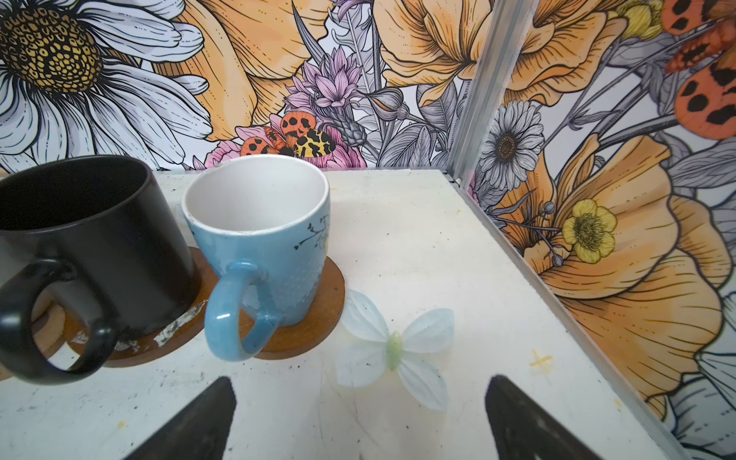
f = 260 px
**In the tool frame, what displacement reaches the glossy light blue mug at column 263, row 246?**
It's 4.8 centimetres left, 2.7 centimetres up and 5.4 centimetres forward.

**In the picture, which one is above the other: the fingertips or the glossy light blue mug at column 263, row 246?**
The glossy light blue mug at column 263, row 246 appears above the fingertips in the picture.

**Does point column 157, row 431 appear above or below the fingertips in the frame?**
In the frame, point column 157, row 431 is below the fingertips.

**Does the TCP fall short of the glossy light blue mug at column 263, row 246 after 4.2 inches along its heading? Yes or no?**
no

